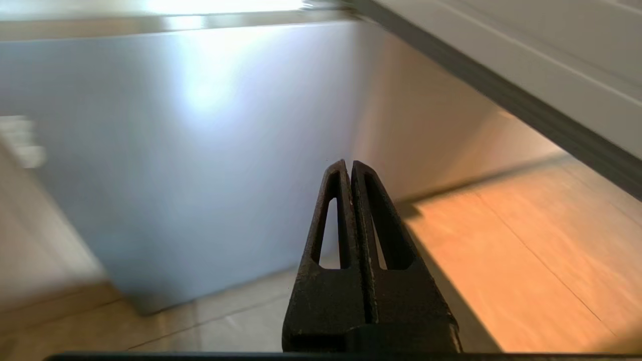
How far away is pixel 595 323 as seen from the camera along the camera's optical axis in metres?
1.027

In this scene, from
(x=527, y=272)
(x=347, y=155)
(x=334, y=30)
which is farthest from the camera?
(x=527, y=272)

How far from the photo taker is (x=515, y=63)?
34.6 centimetres

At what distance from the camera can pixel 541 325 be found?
1008 mm

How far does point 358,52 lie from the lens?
0.605 metres

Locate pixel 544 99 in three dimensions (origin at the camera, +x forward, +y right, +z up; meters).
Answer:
(0.331, 0.231, 0.083)

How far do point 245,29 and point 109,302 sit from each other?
3.043 feet

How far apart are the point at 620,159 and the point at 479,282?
92.4cm

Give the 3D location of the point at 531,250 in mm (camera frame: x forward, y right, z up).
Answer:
(1201, 787, -267)

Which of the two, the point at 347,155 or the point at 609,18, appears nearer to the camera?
the point at 609,18

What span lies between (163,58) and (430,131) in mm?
749

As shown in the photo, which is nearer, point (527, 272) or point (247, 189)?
point (247, 189)

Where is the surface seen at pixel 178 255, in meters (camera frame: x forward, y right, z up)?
(0.792, -0.348, -0.185)

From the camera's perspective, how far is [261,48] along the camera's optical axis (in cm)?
52.4

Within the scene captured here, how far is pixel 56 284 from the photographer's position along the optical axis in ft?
2.667

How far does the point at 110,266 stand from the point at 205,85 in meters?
0.500

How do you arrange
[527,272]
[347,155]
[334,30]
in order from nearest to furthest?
[334,30] → [347,155] → [527,272]

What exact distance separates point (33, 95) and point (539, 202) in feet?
5.345

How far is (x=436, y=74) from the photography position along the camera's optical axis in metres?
0.810

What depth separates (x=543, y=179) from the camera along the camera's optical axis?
1465mm

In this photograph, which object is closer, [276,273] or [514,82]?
[514,82]

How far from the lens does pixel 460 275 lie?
110.9 cm

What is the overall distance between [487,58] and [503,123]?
874 millimetres
